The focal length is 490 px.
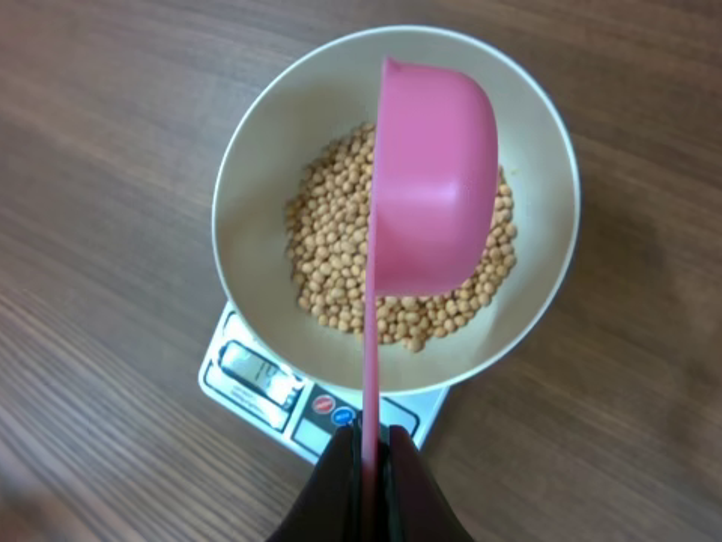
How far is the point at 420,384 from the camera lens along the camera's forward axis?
212mm

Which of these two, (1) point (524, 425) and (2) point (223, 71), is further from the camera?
(2) point (223, 71)

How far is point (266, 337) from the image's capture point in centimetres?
23.0

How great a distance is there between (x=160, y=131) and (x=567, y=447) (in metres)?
0.363

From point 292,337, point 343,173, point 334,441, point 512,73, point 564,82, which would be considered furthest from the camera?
point 564,82

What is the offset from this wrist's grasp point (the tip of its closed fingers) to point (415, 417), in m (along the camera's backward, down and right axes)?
(-0.185, 0.050, 0.030)

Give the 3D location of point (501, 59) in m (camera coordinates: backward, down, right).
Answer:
(-0.205, -0.090, 0.060)

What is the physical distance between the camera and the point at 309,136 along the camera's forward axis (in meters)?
0.274

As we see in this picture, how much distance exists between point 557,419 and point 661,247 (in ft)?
0.377

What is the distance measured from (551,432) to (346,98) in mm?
221

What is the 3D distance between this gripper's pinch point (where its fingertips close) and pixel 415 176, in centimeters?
5.5

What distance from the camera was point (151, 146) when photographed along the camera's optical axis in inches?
15.17

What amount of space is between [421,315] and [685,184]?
17.1cm

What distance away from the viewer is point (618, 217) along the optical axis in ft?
0.923

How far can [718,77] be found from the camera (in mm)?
275

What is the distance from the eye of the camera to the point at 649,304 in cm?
27.1

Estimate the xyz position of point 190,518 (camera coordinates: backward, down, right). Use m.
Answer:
(-0.338, 0.171, -0.118)

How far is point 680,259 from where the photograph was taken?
26.9cm

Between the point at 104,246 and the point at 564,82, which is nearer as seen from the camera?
the point at 564,82

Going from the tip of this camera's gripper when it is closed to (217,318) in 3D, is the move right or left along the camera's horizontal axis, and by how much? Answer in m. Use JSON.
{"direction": "left", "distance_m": 0.104}

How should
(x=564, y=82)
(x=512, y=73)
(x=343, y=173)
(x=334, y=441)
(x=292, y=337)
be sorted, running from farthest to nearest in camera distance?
(x=564, y=82) → (x=343, y=173) → (x=292, y=337) → (x=512, y=73) → (x=334, y=441)

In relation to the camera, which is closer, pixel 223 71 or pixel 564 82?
pixel 564 82

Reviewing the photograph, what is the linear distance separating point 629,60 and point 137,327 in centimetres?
38.0

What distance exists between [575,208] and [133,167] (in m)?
0.334

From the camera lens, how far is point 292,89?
24.6 centimetres

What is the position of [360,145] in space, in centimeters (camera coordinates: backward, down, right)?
(-27.6, -7.1, 0.0)

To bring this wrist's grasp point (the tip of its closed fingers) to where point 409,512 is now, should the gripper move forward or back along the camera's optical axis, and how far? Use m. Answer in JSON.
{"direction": "back", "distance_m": 0.034}
